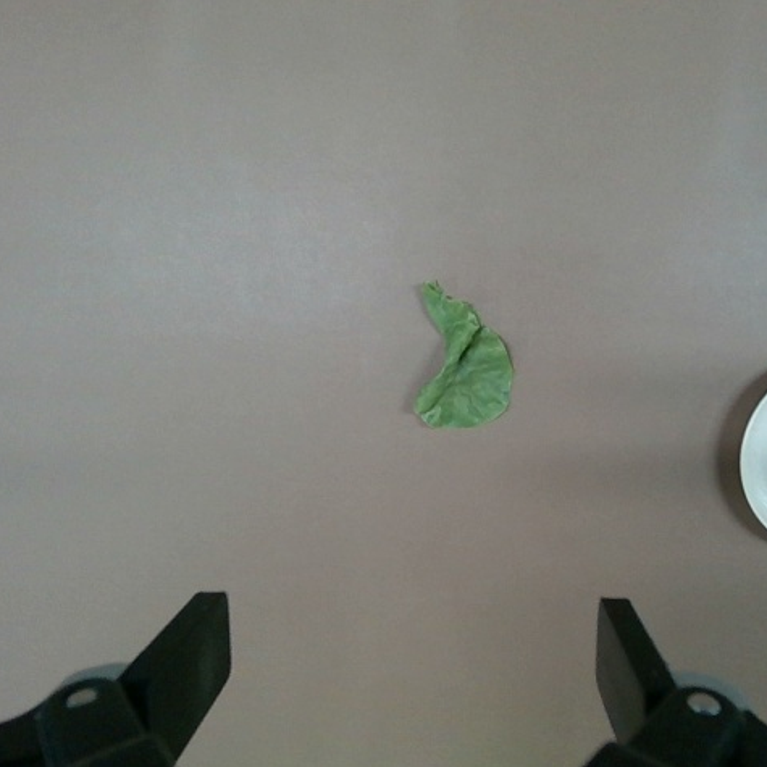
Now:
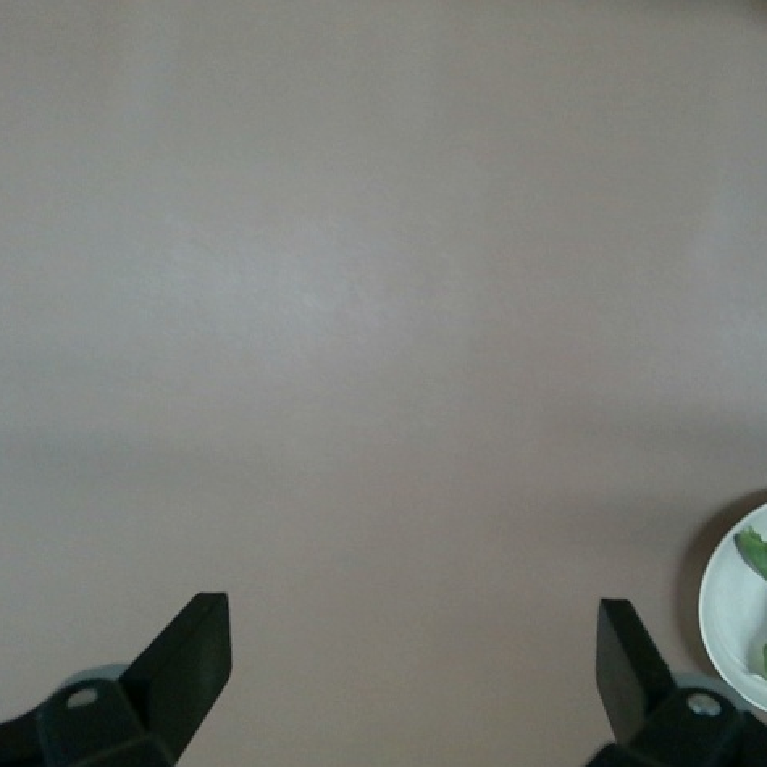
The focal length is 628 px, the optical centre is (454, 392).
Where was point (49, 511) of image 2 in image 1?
[145, 444]
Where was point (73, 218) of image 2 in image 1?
[136, 168]
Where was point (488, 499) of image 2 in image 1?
[547, 393]
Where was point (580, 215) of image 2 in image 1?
[611, 126]
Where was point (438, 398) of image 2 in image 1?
[495, 305]
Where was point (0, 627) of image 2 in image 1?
[113, 554]
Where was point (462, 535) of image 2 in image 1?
[526, 427]
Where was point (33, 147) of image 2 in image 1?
[89, 103]
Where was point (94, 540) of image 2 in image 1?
[190, 467]
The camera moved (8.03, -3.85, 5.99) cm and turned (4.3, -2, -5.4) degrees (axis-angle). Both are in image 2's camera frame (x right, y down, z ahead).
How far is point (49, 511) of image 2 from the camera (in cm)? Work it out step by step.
In image 1: (145, 444)
Lens distortion: small
Without the rotation = (145, 444) rotated by (-4.3, 2, 5.4) degrees = (164, 462)
Shift in x = 164 - 49 = 115 px
Pixels from centre = 164 - 454 = -290 px
Depth = (focal length * move right - pixels from centre * move ahead) / shift = (628 * 8.03 - (-290) * 5.99) / 115 = (5042.84 - (-1737.1)) / 115 = 6779.94 / 115 = 59.0 cm
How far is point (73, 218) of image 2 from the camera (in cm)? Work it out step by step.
In image 1: (136, 168)
Lens distortion: small
Without the rotation = (136, 168) rotated by (-4.3, 2, 5.4) degrees = (190, 196)
Shift in x = 190 - 73 = 117 px
Pixels from centre = 190 - 454 = -264 px
Depth = (focal length * move right - pixels from centre * move ahead) / shift = (628 * 8.03 - (-264) * 5.99) / 117 = (5042.84 - (-1581.36)) / 117 = 6624.2 / 117 = 56.6 cm
